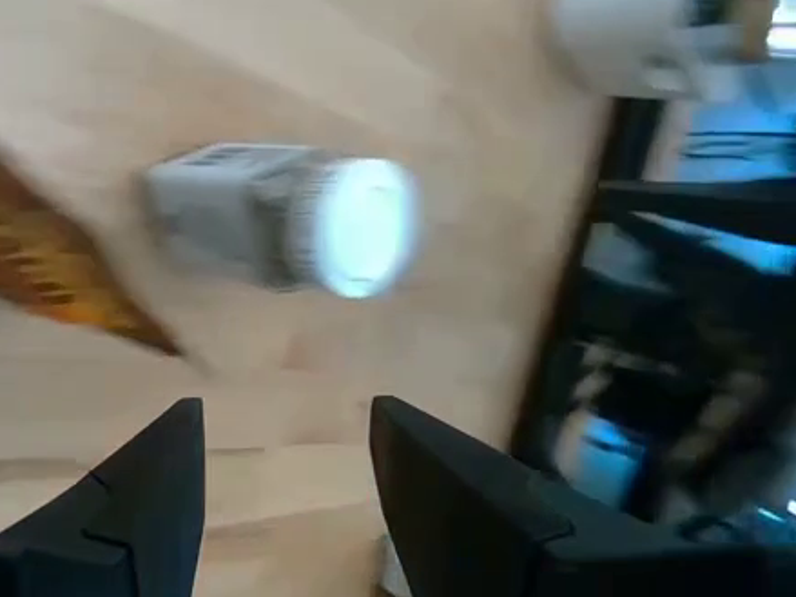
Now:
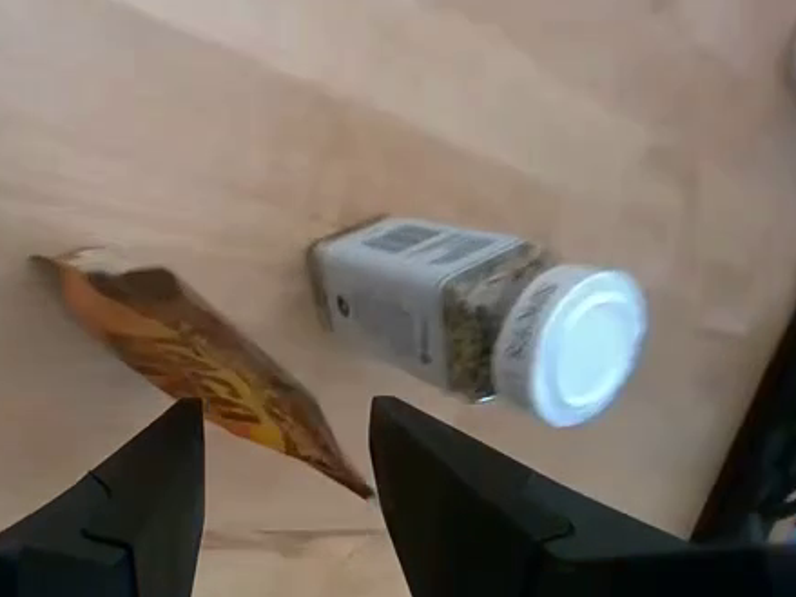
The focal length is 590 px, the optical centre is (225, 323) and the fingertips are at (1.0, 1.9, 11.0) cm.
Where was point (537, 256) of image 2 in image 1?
[326, 156]
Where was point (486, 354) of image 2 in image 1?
[283, 240]
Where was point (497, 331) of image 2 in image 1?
[287, 216]
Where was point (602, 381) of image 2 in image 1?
[383, 258]
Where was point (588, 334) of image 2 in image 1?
[365, 214]
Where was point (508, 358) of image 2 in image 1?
[296, 238]
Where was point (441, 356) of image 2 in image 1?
[253, 254]
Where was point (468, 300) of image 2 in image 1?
[264, 193]
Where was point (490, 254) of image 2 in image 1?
[286, 158]
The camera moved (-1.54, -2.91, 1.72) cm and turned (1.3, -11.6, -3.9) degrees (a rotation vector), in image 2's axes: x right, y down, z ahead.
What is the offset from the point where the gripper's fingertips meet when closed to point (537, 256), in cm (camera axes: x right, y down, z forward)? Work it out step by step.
Same point in image 1: (326, 156)
Lens distortion: small
With the camera's turn undone = (326, 156) rotated by (-1.3, 11.6, 3.9) degrees = (466, 173)
Shift in y = 173 - 256 = -83 px
Pixels from centre = 173 - 323 = -150 px
Depth = (focal length × move down - pixels from centre × move ahead) / shift = (590 × (-2.91) - (-150) × 1.72) / (-83) = (-1716.9 - (-258)) / (-83) = -1458.9 / (-83) = 17.6 cm
Right of the camera = (x - centre x) × depth / focal length = (537 - 225) × 17.6 / 590 = 9.3 cm
Down from the camera = (y - centre y) × depth / focal length = (256 - 323) × 17.6 / 590 = -2.0 cm
From the fingertips = (right, down, depth) - fingertips = (9.3, -2.0, 17.6) - (1.0, 1.9, 11.0) = (8.3, -3.9, 6.6) cm
Would closing now pinch that exact spot? no
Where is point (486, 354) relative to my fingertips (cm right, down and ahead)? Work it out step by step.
Same point in image 1: (283, 240)
Lens distortion: small
With the camera's turn undone = (283, 240) rotated by (-1.3, 11.6, 3.9) degrees = (413, 259)
Shift in y = 259 - 354 = -95 px
Pixels from centre = 259 - 323 = -64 px
Depth = (focal length × move down - pixels from centre × move ahead) / shift = (590 × (-2.91) - (-64) × 1.72) / (-95) = (-1716.9 - (-110.08)) / (-95) = -1606.82 / (-95) = 16.9 cm
Right of the camera = (x - centre x) × depth / focal length = (486 - 225) × 16.9 / 590 = 7.5 cm
Down from the camera = (y - centre y) × depth / focal length = (354 - 323) × 16.9 / 590 = 0.9 cm
From the fingertips = (right, down, depth) - fingertips = (7.5, 0.9, 16.9) - (1.0, 1.9, 11.0) = (6.5, -1.0, 5.9) cm
Would closing now pinch that exact spot? no
